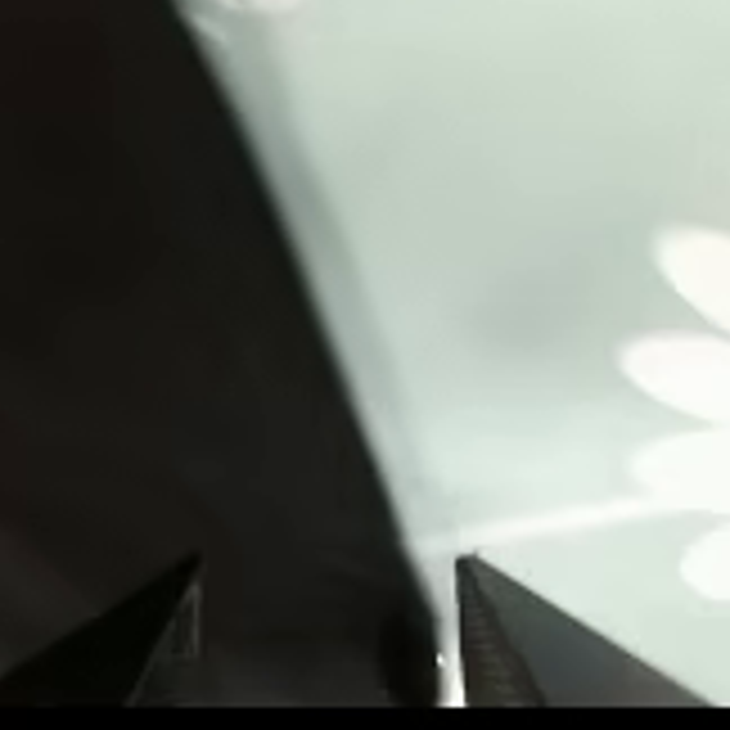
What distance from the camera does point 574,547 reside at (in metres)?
0.21

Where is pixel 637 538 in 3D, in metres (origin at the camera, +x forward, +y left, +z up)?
(0.206, -0.054, -0.034)

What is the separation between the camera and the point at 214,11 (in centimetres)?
20.1

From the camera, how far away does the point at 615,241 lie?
0.605 feet

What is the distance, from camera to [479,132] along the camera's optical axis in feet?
0.62

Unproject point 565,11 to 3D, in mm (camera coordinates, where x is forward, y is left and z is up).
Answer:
(174, -33, 59)

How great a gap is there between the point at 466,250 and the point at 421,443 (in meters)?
0.05

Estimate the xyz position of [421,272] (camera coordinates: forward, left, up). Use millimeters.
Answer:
(205, -11, 18)

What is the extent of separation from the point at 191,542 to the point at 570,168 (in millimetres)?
135

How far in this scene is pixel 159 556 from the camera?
0.867 feet

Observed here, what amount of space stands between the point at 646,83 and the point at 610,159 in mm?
14

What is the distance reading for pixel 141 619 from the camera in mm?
158

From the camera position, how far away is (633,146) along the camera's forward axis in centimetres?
17.6

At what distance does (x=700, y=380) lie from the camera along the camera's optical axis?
0.19 meters

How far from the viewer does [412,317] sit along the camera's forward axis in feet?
0.69

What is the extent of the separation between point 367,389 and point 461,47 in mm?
74

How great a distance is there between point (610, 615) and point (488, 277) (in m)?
0.08

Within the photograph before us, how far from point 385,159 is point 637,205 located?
48 mm
